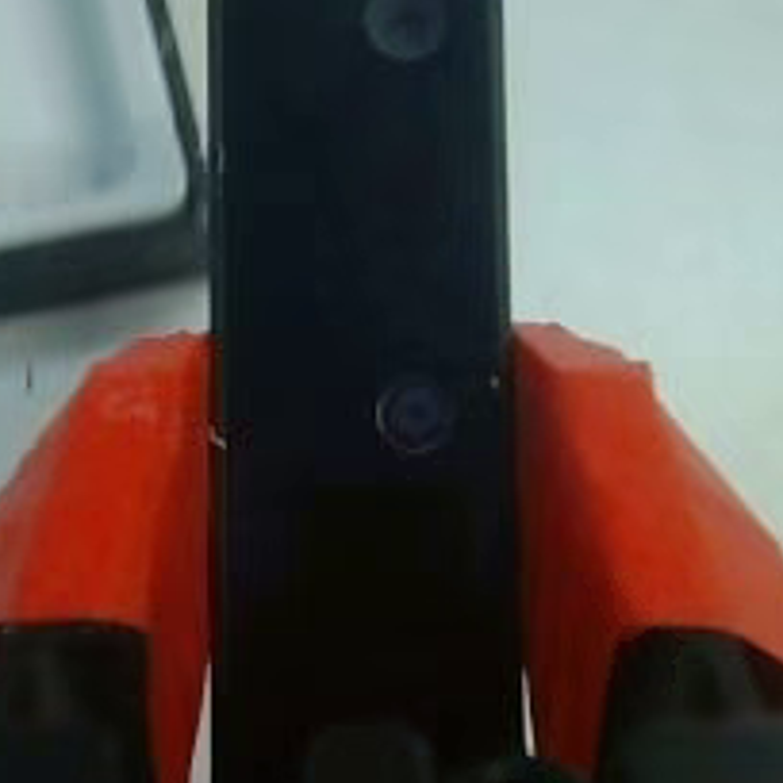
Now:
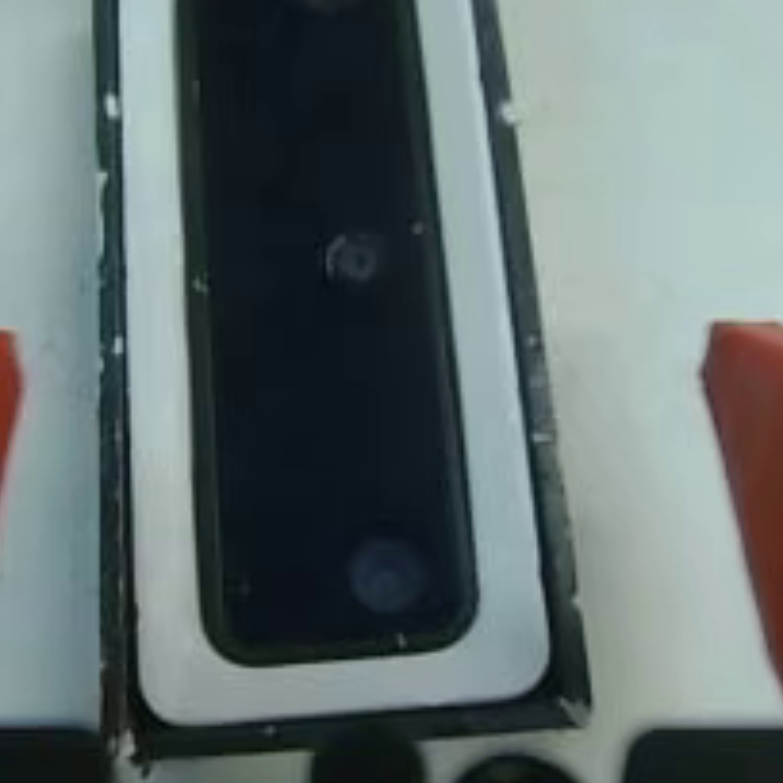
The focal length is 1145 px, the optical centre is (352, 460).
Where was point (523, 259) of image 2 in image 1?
out of view
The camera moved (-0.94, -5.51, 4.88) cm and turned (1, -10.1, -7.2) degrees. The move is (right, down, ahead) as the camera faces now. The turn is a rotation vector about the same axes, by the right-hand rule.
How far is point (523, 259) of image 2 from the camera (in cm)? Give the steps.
Same point in image 1: out of view, so can't triangulate
Depth by eye ≈ 12.7 cm
